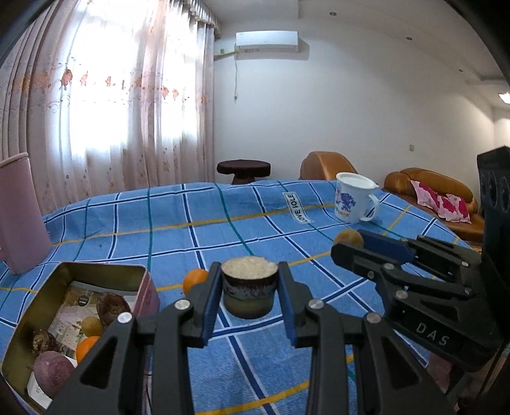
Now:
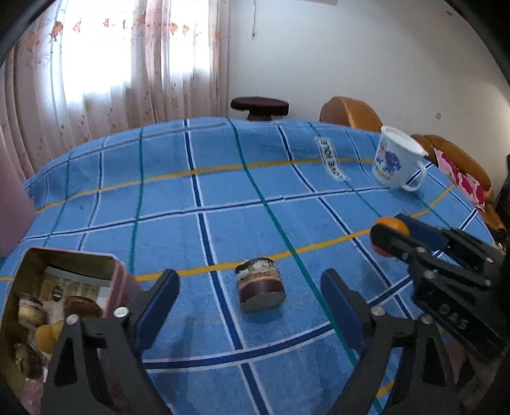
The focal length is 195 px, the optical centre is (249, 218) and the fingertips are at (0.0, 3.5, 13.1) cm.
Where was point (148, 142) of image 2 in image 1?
[154, 200]
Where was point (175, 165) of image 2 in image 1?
[175, 218]
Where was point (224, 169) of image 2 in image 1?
[213, 221]
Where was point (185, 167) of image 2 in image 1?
[184, 220]
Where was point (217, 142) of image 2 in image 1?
[207, 201]
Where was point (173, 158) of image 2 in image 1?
[174, 213]
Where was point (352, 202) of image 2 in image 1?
[313, 237]
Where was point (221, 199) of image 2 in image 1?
[212, 242]
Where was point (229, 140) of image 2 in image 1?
[216, 200]
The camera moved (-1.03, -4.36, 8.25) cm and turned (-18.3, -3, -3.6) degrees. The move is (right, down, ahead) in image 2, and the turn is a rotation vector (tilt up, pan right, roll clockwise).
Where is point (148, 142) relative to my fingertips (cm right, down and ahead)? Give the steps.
Match in image 1: (154, 200)
Lens distortion: too large to triangulate
Depth: about 26.0 cm
Right of the camera: about -15.8 cm
Down from the camera: about -11.9 cm
From the fingertips = (right, down, depth) - fingertips = (-15.8, -11.9, 26.0) - (0.0, 3.5, 13.1) = (-15.8, -15.4, 12.9) cm
Would the fingertips close on that exact spot? no
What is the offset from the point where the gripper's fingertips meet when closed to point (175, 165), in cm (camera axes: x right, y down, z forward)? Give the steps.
Match in image 1: (175, 218)
Lens distortion: too large to triangulate
Depth: about 26.5 cm
Right of the camera: about -10.9 cm
Down from the camera: about -7.8 cm
From the fingertips = (right, down, depth) - fingertips = (-10.9, -7.8, 26.5) - (0.0, 3.5, 13.1) = (-10.9, -11.3, 13.4) cm
Would the fingertips close on that exact spot? no
